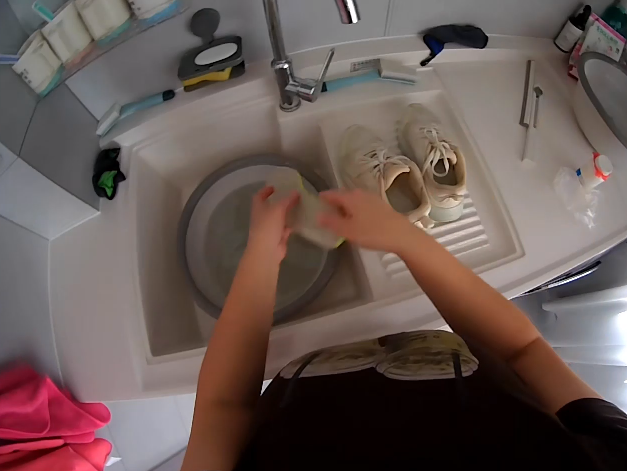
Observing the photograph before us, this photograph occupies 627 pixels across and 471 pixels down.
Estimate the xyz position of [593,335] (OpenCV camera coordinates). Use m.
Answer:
(1.110, 0.427, 0.812)

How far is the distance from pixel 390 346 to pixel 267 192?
0.362 metres

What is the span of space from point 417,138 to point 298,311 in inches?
16.37

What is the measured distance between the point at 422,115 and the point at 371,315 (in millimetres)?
400

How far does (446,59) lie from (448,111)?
17.7 cm

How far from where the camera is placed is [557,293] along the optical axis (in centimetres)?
120.9

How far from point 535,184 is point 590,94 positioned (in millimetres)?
277

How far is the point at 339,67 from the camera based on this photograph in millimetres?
611

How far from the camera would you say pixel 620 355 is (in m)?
0.676

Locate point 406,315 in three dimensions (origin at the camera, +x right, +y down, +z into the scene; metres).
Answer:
(0.152, 0.137, 0.490)

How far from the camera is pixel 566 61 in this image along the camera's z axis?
58.3cm

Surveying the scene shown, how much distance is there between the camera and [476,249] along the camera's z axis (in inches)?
20.53

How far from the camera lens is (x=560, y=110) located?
21.52 inches

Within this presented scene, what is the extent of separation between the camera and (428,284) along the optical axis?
0.331m

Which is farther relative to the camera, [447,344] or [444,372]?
[447,344]

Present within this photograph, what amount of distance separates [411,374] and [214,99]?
650mm

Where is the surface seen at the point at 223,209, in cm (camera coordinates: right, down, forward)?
(-22.7, -6.3, 74.6)

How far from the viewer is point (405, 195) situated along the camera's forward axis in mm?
530

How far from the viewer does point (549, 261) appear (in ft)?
1.551
